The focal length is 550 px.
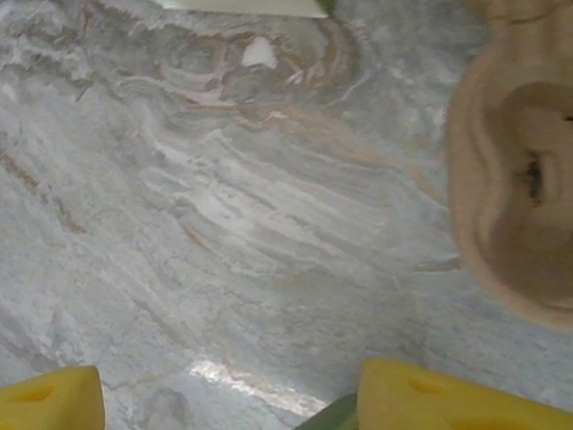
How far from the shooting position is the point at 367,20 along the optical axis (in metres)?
0.284

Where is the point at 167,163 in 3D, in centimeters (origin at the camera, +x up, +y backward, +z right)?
(3.2, -32.9, -7.3)

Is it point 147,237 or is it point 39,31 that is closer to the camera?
point 147,237

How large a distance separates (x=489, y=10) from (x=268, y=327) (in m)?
0.191

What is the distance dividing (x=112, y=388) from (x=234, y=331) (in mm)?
98

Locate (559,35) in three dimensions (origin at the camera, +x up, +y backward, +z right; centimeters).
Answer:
(6.0, -18.8, 9.0)

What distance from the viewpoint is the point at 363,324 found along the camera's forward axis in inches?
11.34

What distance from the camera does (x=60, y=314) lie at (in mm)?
360

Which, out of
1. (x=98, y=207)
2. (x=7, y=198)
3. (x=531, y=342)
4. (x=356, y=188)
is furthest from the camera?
(x=7, y=198)

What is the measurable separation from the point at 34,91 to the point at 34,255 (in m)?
0.117

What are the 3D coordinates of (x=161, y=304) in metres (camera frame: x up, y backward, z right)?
(-0.055, -0.331, -0.076)

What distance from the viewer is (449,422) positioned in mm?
74

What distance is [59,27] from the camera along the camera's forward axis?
14.14 inches

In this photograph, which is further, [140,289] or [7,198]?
[7,198]

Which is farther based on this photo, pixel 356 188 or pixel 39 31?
pixel 39 31

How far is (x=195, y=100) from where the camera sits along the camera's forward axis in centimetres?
32.1

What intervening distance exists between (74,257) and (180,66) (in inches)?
5.70

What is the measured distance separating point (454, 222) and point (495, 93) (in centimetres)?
4.8

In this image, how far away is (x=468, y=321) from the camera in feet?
0.887

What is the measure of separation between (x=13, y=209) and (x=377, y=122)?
0.263 m

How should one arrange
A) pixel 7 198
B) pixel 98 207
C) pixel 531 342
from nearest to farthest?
pixel 531 342
pixel 98 207
pixel 7 198

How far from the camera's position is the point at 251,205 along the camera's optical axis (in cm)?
30.9

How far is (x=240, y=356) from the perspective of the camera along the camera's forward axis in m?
0.313
